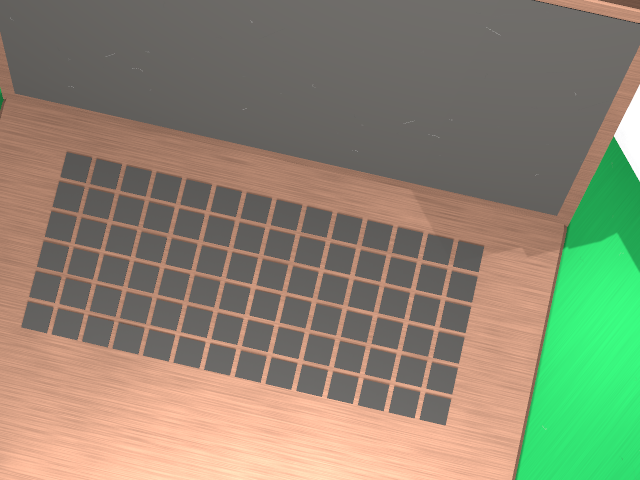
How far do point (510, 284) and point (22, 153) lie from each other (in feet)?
1.018

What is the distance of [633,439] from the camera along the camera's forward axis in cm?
85.8

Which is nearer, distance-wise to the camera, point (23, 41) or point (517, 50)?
point (517, 50)

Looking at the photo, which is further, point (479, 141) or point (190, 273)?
point (190, 273)

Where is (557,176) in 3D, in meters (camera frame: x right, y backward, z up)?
(0.137, -0.815, 0.037)

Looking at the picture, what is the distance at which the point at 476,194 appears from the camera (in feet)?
2.802

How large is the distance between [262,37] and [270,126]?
90 mm

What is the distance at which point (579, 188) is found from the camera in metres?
0.823

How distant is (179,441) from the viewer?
0.846 m

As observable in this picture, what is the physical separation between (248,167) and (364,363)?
140 mm

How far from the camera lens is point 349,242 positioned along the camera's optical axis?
0.862m

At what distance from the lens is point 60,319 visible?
85.6 centimetres

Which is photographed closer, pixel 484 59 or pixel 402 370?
pixel 484 59

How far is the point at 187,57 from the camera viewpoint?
2.588 ft

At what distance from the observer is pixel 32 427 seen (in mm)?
848

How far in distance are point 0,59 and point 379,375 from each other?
294 mm

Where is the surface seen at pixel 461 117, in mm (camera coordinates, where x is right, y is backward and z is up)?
(78, -782, 68)
